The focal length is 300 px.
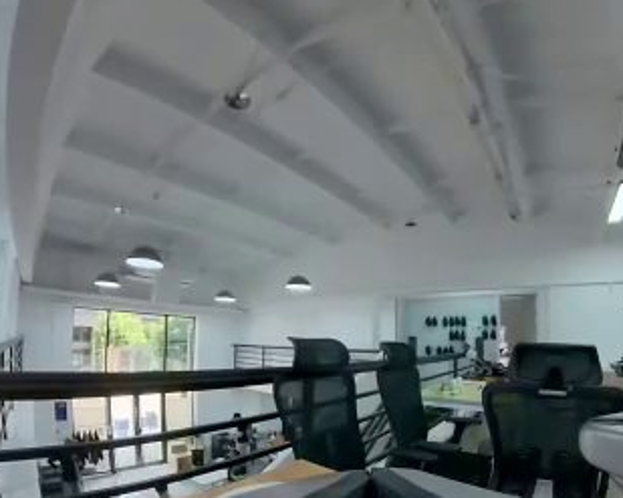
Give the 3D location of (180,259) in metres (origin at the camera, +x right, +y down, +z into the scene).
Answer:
(-2.976, 0.162, 6.893)

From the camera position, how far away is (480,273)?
5081 millimetres

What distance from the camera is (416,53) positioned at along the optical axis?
2607mm

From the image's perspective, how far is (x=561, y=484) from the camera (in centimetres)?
68.9

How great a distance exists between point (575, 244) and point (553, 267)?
56.2 centimetres

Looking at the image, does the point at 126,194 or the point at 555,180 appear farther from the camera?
the point at 126,194

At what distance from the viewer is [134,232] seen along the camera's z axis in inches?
247.58

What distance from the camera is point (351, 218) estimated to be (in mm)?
6383

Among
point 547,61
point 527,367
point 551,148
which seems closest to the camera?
point 527,367

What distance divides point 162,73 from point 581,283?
654.6 cm

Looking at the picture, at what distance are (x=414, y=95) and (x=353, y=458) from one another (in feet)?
11.305

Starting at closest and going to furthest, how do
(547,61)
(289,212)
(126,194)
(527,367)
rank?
1. (527,367)
2. (547,61)
3. (126,194)
4. (289,212)

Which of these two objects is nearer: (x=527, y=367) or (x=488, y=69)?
(x=527, y=367)

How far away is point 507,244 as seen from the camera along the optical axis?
4886 mm

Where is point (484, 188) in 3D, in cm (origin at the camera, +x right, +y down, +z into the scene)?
(285.6, -113.0, 464.5)

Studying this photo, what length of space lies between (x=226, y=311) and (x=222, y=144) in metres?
3.982

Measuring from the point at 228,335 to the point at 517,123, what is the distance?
6.586 m

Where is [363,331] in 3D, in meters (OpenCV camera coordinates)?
(1.084, 1.739, 6.174)

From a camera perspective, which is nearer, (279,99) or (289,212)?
(279,99)

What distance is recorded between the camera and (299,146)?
14.616 feet

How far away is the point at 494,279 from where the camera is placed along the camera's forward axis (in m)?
4.886

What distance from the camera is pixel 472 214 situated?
5440 mm

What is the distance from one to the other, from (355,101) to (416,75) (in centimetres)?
73.3
